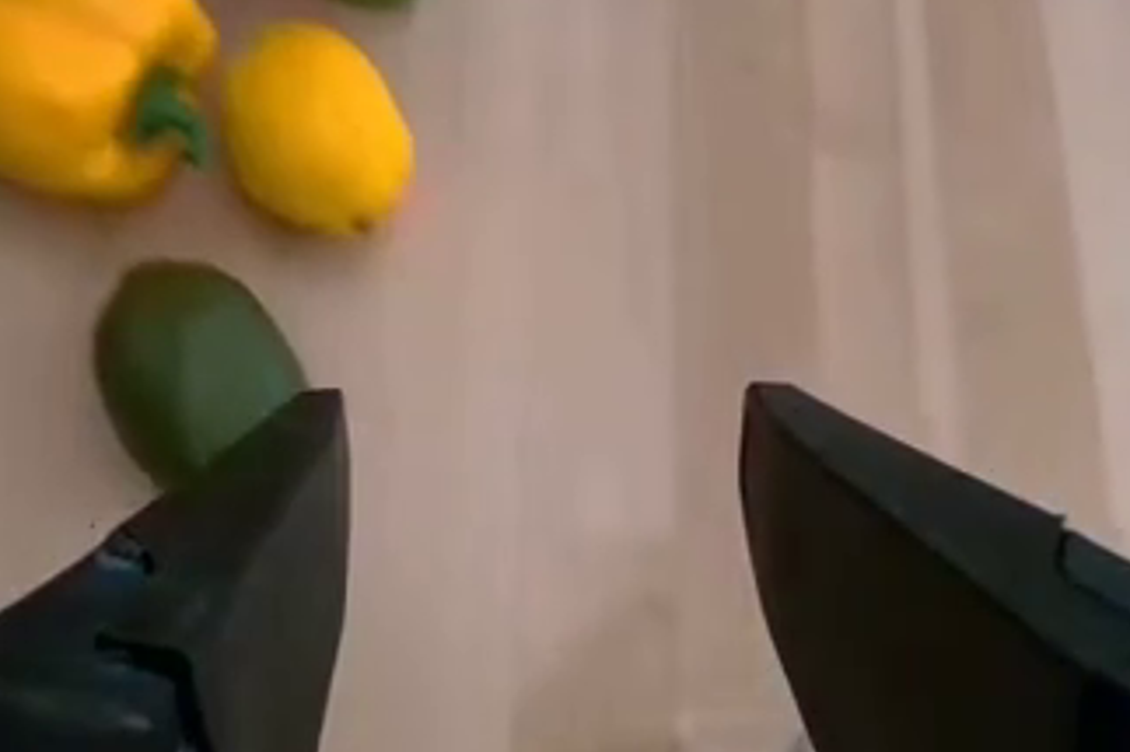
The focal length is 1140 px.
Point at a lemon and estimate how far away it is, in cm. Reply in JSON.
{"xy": [316, 134], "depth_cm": 32.4}
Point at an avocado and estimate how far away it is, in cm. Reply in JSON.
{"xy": [201, 372], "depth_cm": 29.3}
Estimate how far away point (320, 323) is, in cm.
34.9
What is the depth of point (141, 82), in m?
0.315
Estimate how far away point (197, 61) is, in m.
0.338
